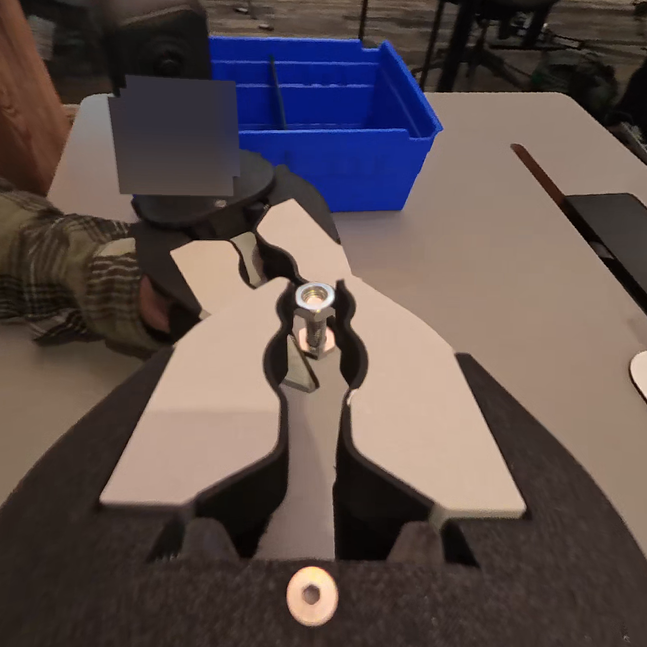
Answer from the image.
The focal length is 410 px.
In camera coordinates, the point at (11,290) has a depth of 30.9 centimetres.
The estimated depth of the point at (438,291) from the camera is 39.7 centimetres.
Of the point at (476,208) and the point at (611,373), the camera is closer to the point at (611,373).
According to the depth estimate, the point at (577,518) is 6.4 centimetres from the camera.
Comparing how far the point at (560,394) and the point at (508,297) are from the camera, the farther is the point at (508,297).
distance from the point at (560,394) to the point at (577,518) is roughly 31.9 centimetres
